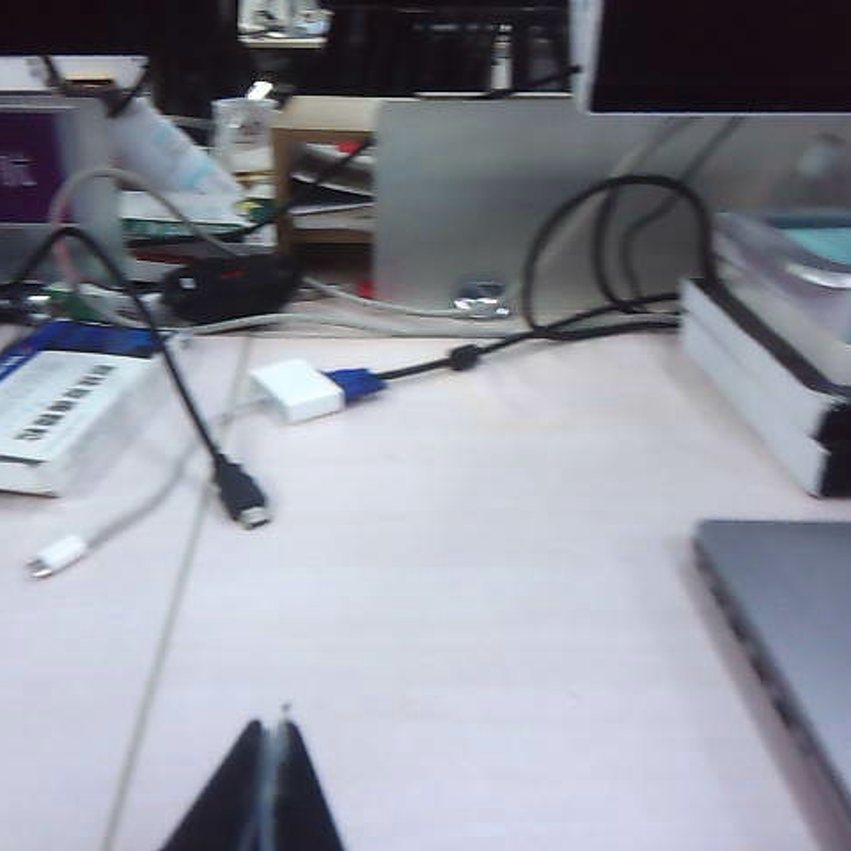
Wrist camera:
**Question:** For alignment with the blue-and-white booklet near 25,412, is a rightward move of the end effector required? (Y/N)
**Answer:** N

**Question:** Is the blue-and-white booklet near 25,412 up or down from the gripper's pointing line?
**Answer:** down

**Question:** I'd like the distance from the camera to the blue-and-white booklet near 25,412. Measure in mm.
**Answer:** around 461 mm

